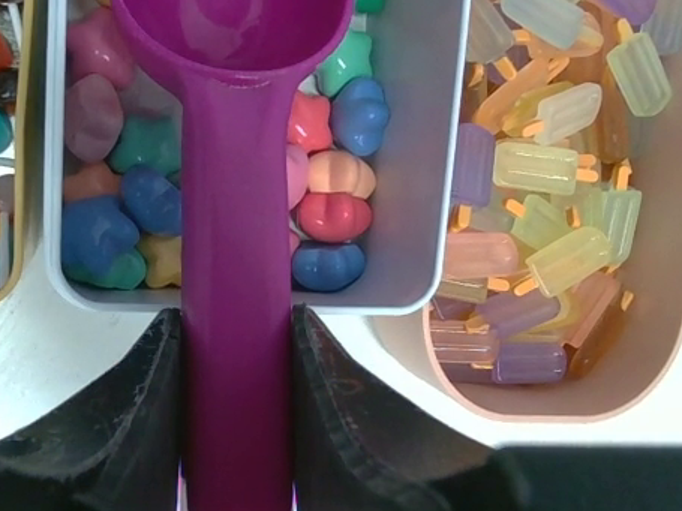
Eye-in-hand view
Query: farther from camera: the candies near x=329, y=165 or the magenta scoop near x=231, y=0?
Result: The candies
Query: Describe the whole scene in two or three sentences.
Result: A gripper with dark fingers holds a purple scoop over a bin of glossy, colourful lumpy pieces. To the right is a pinkish bin full of translucent miniature ice pops with orange sticks. Part of another container with mixed small items shows at the left edge, and the surface underneath is white.
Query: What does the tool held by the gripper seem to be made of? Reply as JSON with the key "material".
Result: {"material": "plastic"}
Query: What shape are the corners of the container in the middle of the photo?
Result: The corners of the middle container are rounded.
